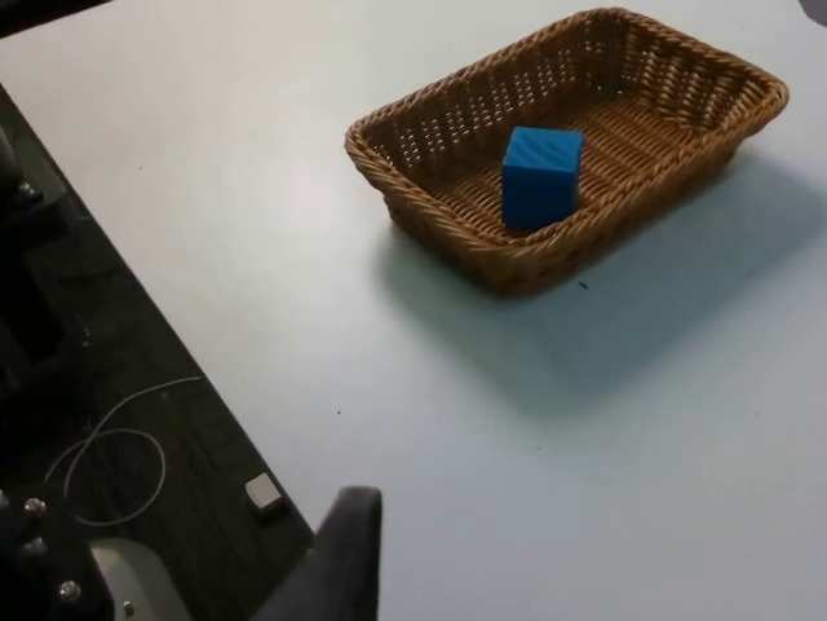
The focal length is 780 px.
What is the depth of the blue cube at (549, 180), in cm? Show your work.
Real size ~ 5.1 cm
Edges: (502, 176), (578, 183)
Size in pixels = sqrt((578 - 502)**2 + (183 - 176)**2) = 76 px
Depth = focal length * real size / size in pixels = 780 * 5.1 / 76 = 52.3 cm
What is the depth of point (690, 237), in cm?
57.2
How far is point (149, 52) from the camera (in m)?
0.797
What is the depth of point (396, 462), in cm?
45.4
